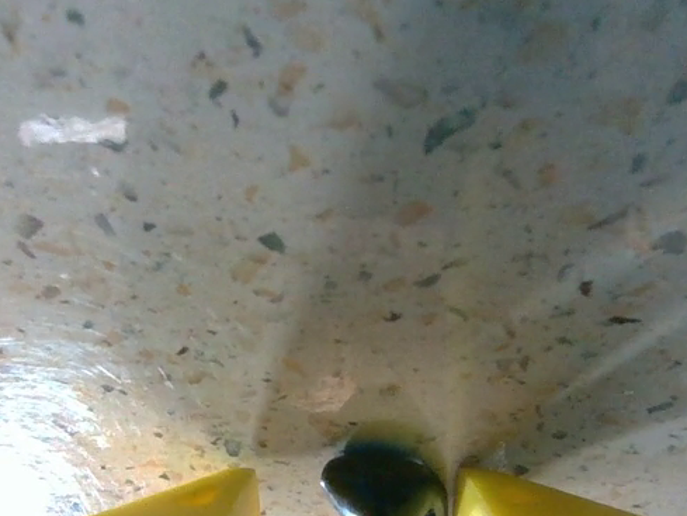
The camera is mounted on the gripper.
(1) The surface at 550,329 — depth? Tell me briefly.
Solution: It's roughly 65 mm from the lens.
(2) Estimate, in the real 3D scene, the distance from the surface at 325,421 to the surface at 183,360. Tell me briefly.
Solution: ~23 mm
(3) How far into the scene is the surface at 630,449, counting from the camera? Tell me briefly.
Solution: Around 81 mm.
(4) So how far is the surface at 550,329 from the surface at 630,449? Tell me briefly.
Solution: About 32 mm.
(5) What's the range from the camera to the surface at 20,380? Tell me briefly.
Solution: 77 mm, roughly.
